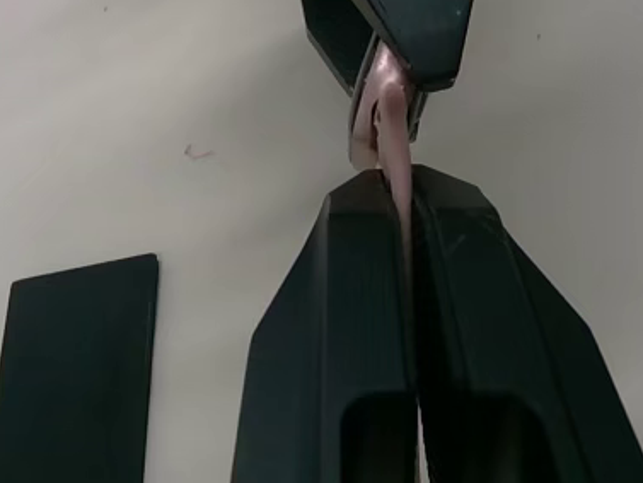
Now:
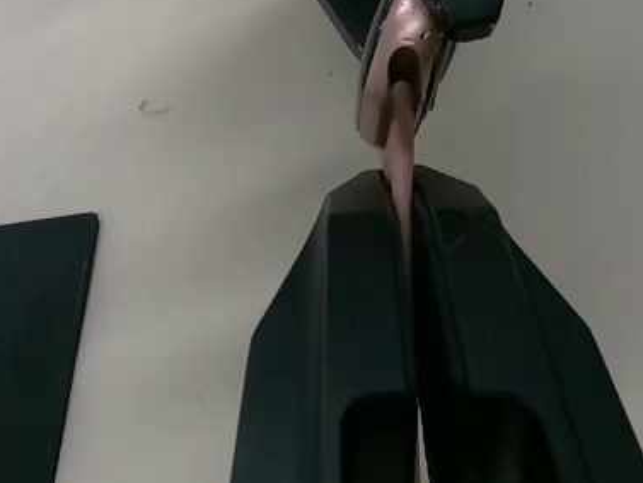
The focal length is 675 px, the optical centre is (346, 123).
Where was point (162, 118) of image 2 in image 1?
[206, 162]
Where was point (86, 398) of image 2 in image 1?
[161, 422]
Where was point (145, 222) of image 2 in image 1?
[200, 259]
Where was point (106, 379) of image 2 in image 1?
[178, 404]
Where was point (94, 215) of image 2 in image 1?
[154, 256]
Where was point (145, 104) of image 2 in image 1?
[190, 149]
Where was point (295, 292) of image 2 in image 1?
on the gripper
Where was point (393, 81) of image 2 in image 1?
moved
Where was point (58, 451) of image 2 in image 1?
[142, 471]
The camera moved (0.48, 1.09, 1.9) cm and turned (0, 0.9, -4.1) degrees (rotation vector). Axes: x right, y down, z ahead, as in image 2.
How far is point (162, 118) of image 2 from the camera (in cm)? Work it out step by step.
Match in image 1: (206, 162)
Lens distortion: small
With the camera's turn undone = (206, 162) rotated by (0, -0.9, 4.1) degrees = (192, 152)
Shift in y = 152 - 118 = 34 px
Pixels from centre = 152 - 123 = 29 px
Depth = (focal length * move down - pixels from centre * move ahead) / shift = (675 * 1.09 - 29 * 1.9) / 34 = (735.75 - 55.1) / 34 = 680.65 / 34 = 20.0 cm
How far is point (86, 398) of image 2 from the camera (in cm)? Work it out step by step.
Match in image 1: (161, 422)
Lens distortion: small
With the camera's turn undone = (161, 422) rotated by (0, -0.9, 4.1) degrees = (129, 409)
Shift in x = 129 - 86 = 43 px
Pixels from centre = 129 - 346 = -217 px
Depth = (focal length * move right - pixels from centre * move ahead) / shift = (675 * 0.48 - (-217) * 1.9) / 43 = (324 - (-412.3)) / 43 = 736.3 / 43 = 17.1 cm
